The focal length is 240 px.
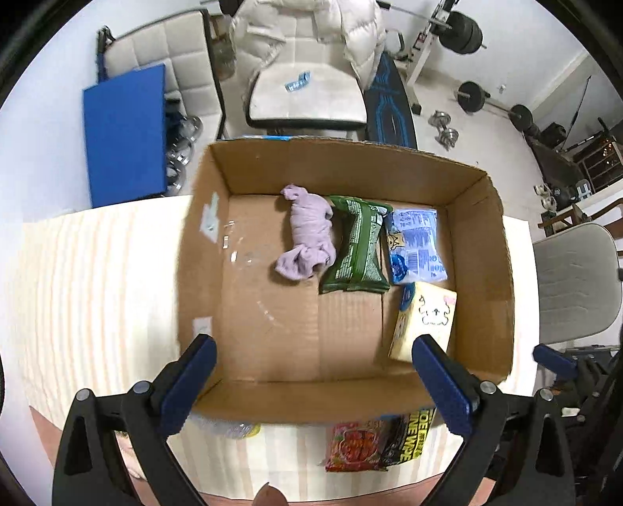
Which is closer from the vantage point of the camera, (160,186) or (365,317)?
(365,317)

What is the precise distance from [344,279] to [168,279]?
9.33 inches

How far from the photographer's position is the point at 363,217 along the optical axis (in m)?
0.285

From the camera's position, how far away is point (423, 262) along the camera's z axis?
27.6 cm

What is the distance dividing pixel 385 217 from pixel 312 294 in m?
0.136

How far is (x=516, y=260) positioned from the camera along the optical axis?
1.166 feet

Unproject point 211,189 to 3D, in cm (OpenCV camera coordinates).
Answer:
(-10.7, -6.9, 23.9)

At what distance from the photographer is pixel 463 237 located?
0.290 meters

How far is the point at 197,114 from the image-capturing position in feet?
2.326

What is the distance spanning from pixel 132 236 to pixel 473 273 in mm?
496

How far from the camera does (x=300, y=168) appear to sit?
0.261 m

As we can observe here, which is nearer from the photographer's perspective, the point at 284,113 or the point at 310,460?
the point at 310,460

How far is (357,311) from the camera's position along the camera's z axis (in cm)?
29.9

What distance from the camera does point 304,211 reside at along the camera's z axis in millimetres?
284

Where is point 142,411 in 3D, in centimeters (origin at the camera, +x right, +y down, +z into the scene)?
(-5.4, 5.0, 5.1)

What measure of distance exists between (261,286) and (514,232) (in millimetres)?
493

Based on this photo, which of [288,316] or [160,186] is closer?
[288,316]

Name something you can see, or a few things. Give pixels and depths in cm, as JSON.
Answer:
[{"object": "dog drawing", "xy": [425, 320], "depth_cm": 25.4}, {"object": "open cardboard box", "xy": [481, 273], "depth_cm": 25.3}, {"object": "green pack", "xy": [357, 250], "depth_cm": 28.0}, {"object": "blue pack", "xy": [416, 243], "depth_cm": 28.8}]
